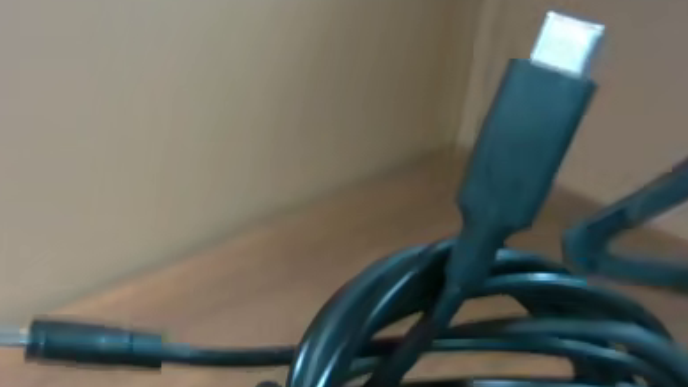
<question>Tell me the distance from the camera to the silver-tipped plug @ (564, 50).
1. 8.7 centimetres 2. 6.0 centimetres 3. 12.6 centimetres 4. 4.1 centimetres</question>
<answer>1. 8.7 centimetres</answer>
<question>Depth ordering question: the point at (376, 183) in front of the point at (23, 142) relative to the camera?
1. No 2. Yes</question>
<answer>1. No</answer>
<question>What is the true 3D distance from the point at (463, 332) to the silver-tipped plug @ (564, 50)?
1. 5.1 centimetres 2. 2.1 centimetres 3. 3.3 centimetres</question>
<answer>1. 5.1 centimetres</answer>
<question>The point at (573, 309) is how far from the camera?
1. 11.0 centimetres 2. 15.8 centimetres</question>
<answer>1. 11.0 centimetres</answer>
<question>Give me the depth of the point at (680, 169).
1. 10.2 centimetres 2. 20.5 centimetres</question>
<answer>2. 20.5 centimetres</answer>
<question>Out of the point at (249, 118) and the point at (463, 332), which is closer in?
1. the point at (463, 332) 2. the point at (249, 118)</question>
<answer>1. the point at (463, 332)</answer>
